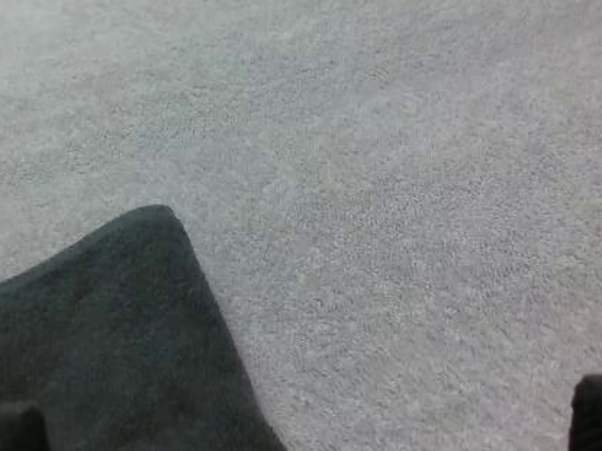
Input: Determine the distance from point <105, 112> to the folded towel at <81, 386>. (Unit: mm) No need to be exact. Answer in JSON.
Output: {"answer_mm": 230}
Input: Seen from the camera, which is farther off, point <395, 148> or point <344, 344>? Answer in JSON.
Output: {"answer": "point <395, 148>"}
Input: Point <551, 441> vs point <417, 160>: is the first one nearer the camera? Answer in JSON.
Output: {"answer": true}
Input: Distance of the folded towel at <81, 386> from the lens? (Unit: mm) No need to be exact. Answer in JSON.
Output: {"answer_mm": 350}
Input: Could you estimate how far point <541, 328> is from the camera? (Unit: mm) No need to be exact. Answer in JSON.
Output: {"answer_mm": 388}
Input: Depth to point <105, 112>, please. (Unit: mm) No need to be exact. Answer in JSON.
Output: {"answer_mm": 534}
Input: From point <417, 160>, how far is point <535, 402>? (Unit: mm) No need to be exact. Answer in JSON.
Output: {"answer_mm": 155}
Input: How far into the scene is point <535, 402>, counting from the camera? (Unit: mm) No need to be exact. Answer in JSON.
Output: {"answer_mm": 363}
